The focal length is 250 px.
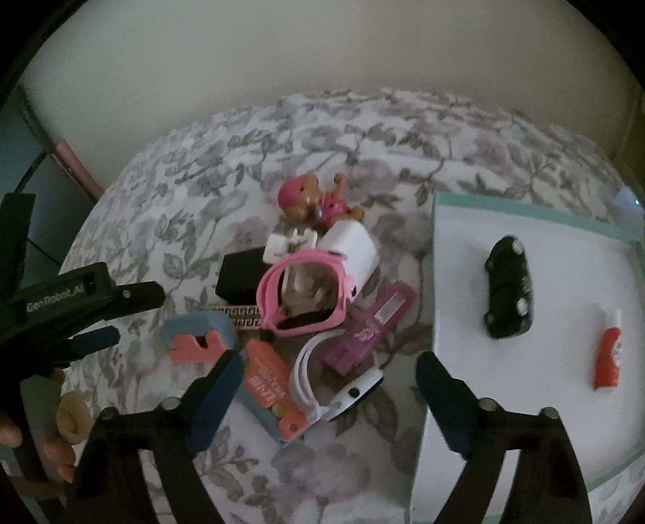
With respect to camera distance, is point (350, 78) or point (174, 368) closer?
point (174, 368)

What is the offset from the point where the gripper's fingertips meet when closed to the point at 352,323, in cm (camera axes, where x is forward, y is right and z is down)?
(1.9, 1.5, -1.3)

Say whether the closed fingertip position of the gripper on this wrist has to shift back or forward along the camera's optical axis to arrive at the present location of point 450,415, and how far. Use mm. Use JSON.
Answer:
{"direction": "back", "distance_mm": 58}

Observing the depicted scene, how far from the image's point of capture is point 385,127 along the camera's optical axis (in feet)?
0.893

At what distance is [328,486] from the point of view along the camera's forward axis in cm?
12.4

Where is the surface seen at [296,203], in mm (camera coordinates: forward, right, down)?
(199, -26, -68)

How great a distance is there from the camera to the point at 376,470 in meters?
0.124

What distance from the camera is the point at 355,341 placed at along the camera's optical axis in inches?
5.52

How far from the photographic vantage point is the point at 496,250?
0.497 feet

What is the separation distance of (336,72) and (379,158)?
1.038 feet

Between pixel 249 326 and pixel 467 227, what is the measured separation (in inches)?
7.58

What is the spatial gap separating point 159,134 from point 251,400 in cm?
85.8

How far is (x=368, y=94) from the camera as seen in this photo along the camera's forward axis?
337 millimetres

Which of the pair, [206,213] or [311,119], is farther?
[311,119]

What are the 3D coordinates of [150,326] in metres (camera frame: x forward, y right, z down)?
(0.215, -0.188, 0.045)

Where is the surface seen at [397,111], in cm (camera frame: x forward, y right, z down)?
(29.1, 10.4, -25.5)

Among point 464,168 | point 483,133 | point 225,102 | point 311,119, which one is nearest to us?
point 464,168

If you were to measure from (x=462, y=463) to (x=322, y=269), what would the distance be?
0.525 feet

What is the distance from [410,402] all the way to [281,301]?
109 millimetres

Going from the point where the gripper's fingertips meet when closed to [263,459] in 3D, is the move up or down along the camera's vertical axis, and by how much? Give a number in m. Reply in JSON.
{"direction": "down", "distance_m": 0.088}

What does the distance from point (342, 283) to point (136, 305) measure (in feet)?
0.414

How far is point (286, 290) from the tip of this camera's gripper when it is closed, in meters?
0.054

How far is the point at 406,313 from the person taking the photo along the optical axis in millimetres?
168

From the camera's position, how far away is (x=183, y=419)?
5.9cm

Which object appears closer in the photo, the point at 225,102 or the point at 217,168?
the point at 217,168

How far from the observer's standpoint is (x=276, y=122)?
34.5 centimetres

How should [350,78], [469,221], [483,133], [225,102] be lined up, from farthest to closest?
1. [225,102]
2. [350,78]
3. [483,133]
4. [469,221]
